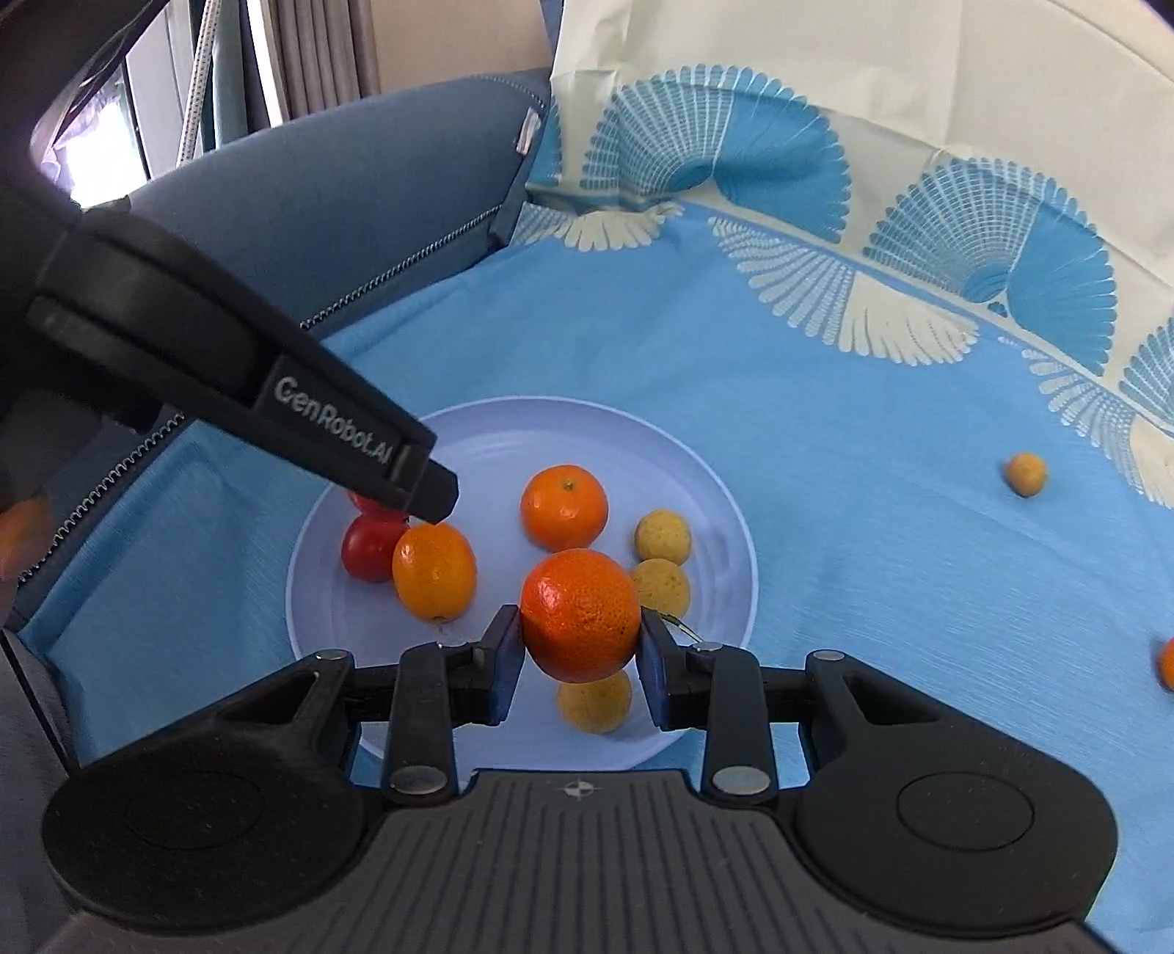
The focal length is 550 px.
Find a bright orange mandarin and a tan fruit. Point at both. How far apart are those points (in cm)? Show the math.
Bright orange mandarin: pixel (580, 604), depth: about 12.2 cm
Tan fruit: pixel (593, 707), depth: about 18.1 cm
Offset across the image: about 4.9 cm
Depth offset = 18.1 - 12.2 = 5.9 cm
Straight-line distance = sqrt(offset across the image^2 + depth offset^2) = sqrt(4.9^2 + 5.9^2) = 7.7 cm
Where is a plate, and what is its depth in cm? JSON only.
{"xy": [495, 445], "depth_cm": 27.7}
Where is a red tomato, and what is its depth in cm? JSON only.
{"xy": [368, 541], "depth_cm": 22.0}
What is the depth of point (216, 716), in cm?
6.4
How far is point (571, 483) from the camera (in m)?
0.233
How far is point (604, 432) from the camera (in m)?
0.275
